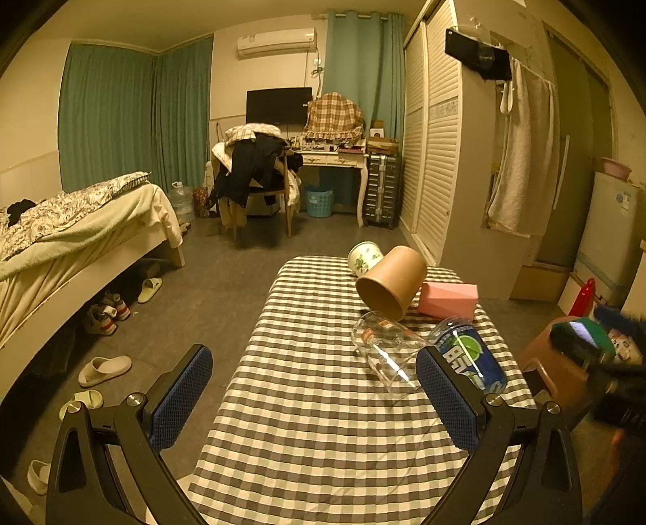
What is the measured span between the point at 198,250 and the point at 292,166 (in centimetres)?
100.3

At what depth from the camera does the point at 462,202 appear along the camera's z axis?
3.479 feet

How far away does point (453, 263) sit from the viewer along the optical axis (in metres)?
1.24

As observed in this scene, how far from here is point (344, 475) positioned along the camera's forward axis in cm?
17.0

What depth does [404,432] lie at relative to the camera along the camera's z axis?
0.678 ft

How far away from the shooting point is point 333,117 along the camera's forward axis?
7.016ft

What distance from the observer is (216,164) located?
168.8 cm

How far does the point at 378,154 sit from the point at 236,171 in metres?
1.32

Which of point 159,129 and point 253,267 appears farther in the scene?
point 159,129

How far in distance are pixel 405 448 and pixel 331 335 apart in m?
0.19

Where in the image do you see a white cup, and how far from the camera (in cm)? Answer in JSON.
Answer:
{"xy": [364, 258], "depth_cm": 44.1}

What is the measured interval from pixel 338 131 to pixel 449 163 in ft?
4.55

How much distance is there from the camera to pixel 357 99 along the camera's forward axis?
6.899 ft

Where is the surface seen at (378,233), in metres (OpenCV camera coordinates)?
(0.596, -0.400, 2.228)

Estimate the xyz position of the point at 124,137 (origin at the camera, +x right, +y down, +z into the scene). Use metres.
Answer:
(-2.323, -1.707, 2.023)

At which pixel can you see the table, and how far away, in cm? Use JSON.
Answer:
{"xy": [306, 444], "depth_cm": 20.0}

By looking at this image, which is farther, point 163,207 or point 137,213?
point 163,207

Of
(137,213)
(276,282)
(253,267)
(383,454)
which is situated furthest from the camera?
(253,267)

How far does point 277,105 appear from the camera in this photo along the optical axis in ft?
7.25
